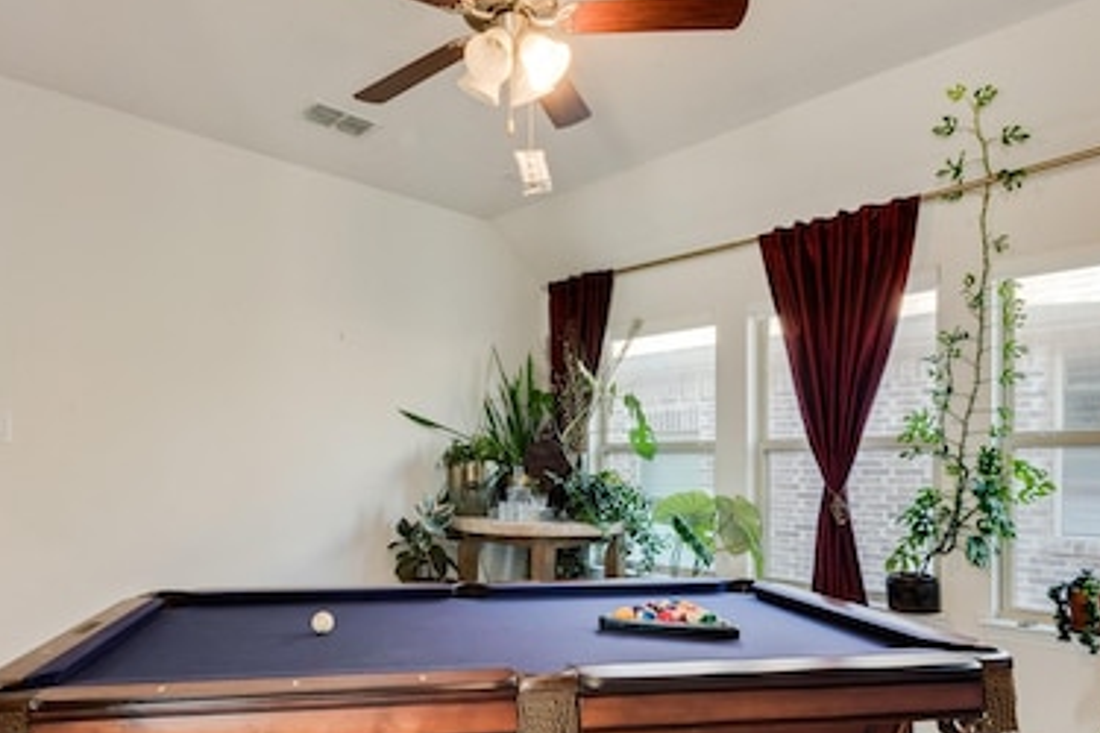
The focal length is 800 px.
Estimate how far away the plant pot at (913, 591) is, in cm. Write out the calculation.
Opposite edges: (884, 593), (940, 593)
Actual span ≈ 22.4 cm
Apparent span = 940 - 884 = 56 px
Distance from the camera = focal length × actual span / apparent span = 800 × 22.4 / 56 = 320.0 cm
